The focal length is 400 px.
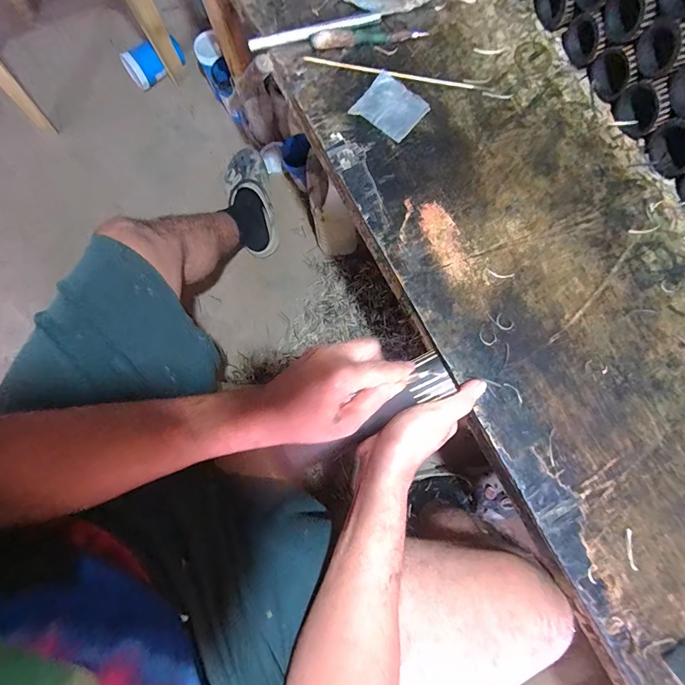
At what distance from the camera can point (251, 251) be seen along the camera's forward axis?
97.2 cm

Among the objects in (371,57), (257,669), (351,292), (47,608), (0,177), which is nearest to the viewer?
(47,608)

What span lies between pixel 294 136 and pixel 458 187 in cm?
59.0

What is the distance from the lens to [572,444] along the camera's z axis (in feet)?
1.247

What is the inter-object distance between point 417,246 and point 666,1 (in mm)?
316

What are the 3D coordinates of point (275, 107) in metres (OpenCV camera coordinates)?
(-0.161, -0.563, 0.952)

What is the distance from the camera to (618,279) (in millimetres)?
418

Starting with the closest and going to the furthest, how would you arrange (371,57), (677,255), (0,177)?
(677,255), (371,57), (0,177)

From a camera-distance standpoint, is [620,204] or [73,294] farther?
[73,294]

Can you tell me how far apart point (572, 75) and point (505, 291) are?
11.34 inches

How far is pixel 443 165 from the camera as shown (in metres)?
0.446

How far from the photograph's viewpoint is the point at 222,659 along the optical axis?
34.5 cm

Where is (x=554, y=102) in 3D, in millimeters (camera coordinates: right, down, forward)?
(248, -280, 464)

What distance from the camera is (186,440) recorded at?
0.323 m

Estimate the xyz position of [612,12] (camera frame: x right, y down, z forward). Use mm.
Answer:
(282, -345, 415)

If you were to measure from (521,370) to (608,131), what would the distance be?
306 millimetres

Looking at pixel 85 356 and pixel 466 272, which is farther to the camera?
pixel 85 356

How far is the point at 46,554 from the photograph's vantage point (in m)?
0.320

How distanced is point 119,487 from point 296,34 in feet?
1.716

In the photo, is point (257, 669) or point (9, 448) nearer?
point (9, 448)

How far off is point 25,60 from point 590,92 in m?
1.397

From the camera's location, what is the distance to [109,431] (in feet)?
1.033

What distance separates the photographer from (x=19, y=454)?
0.284 metres
